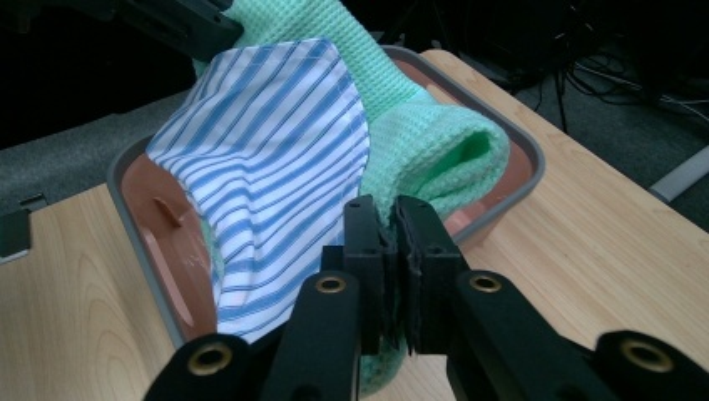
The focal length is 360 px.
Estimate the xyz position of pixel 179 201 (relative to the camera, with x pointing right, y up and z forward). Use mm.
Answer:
(-149, -1, 311)

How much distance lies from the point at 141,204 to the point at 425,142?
0.799 ft

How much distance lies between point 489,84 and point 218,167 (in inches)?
15.99

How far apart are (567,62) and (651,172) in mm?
600

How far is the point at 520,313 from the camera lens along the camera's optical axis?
0.198 feet

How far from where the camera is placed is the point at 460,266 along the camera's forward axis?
74 mm

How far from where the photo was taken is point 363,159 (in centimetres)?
12.9

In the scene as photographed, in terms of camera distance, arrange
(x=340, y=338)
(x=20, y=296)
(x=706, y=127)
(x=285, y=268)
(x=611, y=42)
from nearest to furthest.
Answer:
1. (x=340, y=338)
2. (x=285, y=268)
3. (x=20, y=296)
4. (x=706, y=127)
5. (x=611, y=42)

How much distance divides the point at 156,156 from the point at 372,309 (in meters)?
0.12

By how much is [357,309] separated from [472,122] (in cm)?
7.0

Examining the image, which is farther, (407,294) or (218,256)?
(218,256)

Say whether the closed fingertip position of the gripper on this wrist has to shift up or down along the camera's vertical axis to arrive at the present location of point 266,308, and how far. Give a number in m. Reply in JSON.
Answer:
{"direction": "down", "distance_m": 0.024}

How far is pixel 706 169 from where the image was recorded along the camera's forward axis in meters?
1.26

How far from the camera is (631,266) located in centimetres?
31.1

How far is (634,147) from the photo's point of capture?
1.35 m

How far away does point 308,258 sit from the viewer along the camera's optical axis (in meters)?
0.11

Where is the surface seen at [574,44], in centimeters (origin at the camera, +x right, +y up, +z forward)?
(91.5, 64.8, 149.6)

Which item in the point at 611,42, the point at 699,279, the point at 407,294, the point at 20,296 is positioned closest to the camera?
the point at 407,294

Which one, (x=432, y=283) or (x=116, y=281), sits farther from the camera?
(x=116, y=281)

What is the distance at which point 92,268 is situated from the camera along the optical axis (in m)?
0.30

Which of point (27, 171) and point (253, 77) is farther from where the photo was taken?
point (27, 171)

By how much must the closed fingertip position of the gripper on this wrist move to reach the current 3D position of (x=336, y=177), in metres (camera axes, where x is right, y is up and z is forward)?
(-0.015, 0.014, 0.017)

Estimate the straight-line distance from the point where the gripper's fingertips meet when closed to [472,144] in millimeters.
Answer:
39

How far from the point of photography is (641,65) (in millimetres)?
1448

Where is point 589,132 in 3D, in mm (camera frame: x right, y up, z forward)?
(909, 260, 1394)

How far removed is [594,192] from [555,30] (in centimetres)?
125.1

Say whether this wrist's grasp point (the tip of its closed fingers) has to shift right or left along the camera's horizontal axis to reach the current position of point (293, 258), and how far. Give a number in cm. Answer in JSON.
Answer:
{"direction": "left", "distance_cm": 2.7}
